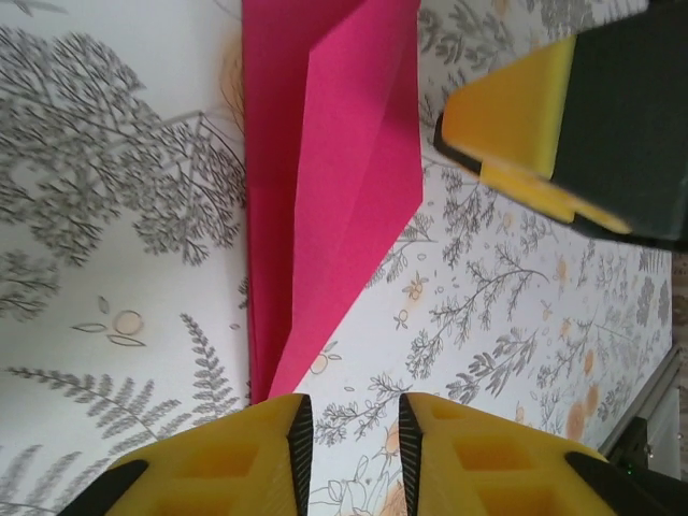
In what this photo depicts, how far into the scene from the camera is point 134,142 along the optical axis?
119mm

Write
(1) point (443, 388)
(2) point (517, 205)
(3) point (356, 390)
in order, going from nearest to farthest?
(3) point (356, 390) < (1) point (443, 388) < (2) point (517, 205)

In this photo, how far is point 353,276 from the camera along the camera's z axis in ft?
0.573

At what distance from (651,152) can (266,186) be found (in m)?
0.112

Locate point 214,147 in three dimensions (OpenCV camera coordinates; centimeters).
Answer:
(-4.3, -3.6, 13.5)

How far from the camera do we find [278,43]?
147 mm

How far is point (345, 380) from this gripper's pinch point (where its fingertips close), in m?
0.085

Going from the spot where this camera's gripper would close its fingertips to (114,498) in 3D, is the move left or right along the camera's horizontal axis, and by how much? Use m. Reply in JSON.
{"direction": "left", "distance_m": 0.032}

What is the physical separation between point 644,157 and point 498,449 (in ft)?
0.269

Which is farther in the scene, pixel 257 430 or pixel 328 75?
pixel 328 75

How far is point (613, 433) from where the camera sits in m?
0.424

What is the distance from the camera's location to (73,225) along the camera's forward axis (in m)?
0.110

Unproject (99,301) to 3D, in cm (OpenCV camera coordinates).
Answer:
(-6.9, 1.2, 11.5)

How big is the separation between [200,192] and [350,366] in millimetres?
94

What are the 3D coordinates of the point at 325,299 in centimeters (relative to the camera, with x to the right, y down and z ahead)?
(-0.9, 1.6, 16.4)

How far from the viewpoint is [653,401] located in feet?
1.706

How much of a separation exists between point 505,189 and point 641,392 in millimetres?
465

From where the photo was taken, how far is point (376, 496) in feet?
0.630

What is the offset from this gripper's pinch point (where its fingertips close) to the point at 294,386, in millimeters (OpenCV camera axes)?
(-22, 13, 63)

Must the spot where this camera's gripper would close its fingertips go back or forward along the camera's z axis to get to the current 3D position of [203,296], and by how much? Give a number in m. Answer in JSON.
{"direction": "forward", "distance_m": 0.041}

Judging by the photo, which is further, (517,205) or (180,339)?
(517,205)

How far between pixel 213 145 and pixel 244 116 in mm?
16

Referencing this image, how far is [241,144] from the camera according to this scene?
14.1 cm

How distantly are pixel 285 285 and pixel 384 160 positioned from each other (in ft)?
0.238

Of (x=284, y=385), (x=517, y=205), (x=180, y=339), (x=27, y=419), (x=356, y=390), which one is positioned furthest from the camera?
(x=517, y=205)

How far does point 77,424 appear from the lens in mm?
113

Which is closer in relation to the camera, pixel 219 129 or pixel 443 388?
pixel 219 129
